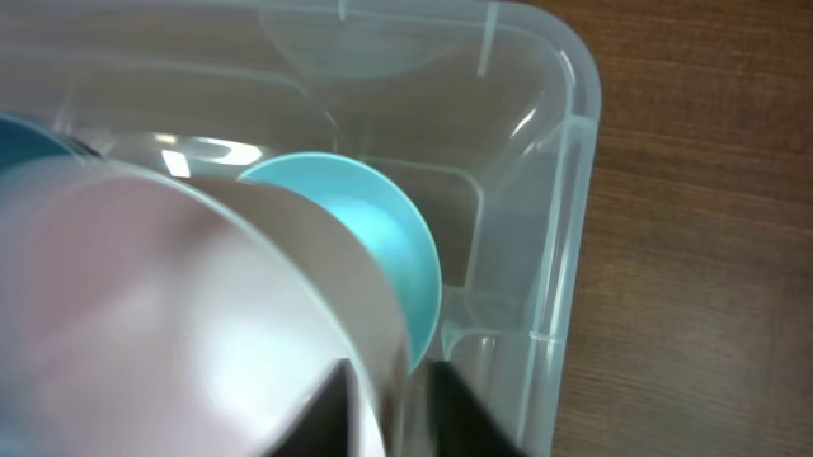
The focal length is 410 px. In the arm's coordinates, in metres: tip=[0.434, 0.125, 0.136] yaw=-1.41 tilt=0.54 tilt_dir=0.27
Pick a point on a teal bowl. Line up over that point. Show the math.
Teal bowl: at (369, 217)
Going straight down, the gripper lands at: (421, 314)
Offset right in the image ≈ -0.021 m
Offset up in the image ≈ 0.048 m
Image right, in the arm's axes = (cos(yaw), sin(yaw)) = (cos(-1.41), sin(-1.41)) = (0.160, -0.987)
Image up, in the arm's axes = (-sin(yaw), cos(yaw)) = (0.987, 0.160)
Move = offset right · image right + offset up · image up = -0.021 · (0.160, -0.987) + 0.048 · (0.987, 0.160) = (0.044, 0.028) m
New position = tip + move = (0.434, 0.125) + (0.044, 0.028) = (0.478, 0.153) m
Length of the move = √(0.044² + 0.028²) = 0.052 m
Already lined up (within 0.02 m)? 0.052 ≥ 0.02, so no
